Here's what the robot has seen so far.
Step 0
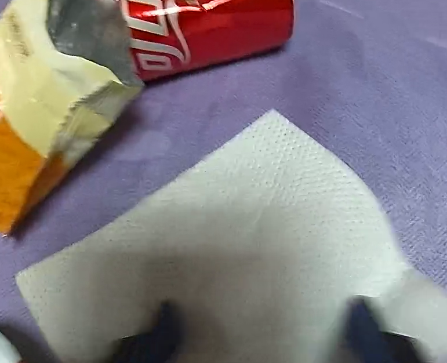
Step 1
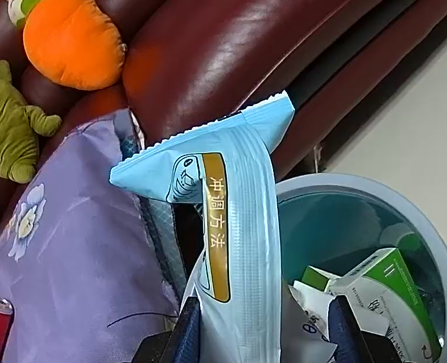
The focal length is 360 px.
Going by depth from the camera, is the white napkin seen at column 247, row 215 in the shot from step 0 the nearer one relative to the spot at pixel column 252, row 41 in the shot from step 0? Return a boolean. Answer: True
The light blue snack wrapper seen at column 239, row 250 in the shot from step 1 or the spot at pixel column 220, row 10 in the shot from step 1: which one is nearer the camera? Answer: It looks like the light blue snack wrapper seen at column 239, row 250 in the shot from step 1 is nearer.
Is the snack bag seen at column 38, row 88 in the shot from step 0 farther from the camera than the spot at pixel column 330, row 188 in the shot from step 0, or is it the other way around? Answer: My answer is the spot at pixel column 330, row 188 in the shot from step 0.
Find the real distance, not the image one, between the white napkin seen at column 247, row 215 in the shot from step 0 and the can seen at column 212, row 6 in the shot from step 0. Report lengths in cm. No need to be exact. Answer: approx 9 centimetres
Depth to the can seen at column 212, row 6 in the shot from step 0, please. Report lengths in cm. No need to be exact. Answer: Around 15 centimetres.
